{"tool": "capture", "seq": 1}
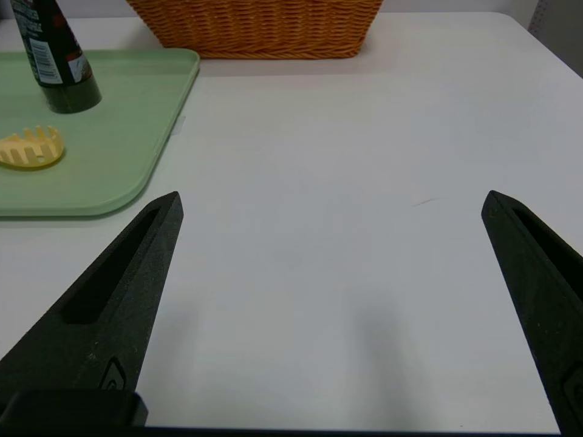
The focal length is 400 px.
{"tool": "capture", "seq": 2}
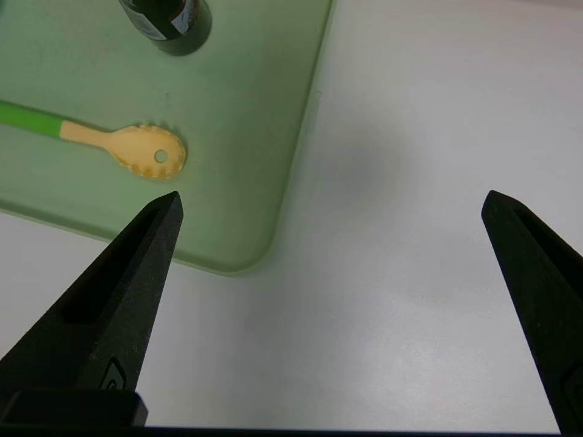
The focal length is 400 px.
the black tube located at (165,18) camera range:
24.2 cm
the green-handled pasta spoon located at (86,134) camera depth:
29.0 cm
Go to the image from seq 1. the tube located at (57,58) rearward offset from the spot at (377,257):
9.9 cm
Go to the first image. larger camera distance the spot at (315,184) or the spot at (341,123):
the spot at (341,123)
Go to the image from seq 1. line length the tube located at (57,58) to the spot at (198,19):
14.7 cm
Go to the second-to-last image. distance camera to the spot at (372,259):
23.5 cm
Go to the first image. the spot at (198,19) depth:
41.4 cm
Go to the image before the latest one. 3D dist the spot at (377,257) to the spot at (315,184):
7.8 cm
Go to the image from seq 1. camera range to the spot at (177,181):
29.4 cm
